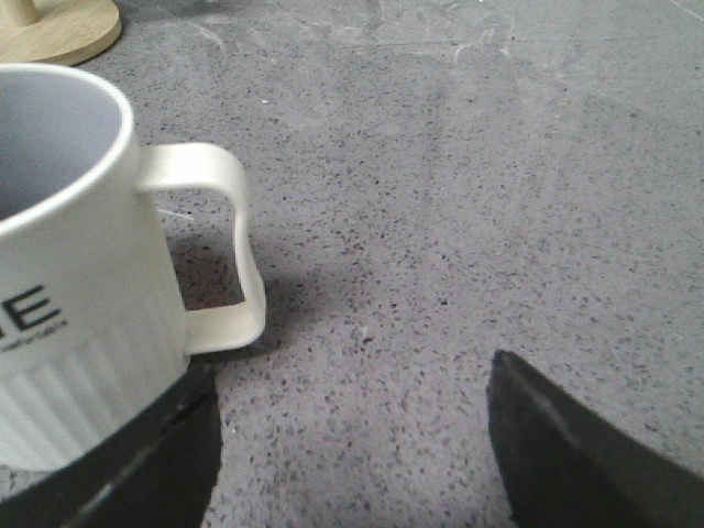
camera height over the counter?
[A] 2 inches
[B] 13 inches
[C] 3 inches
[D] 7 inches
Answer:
D
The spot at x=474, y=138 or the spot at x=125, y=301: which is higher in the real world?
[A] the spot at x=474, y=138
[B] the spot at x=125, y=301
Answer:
B
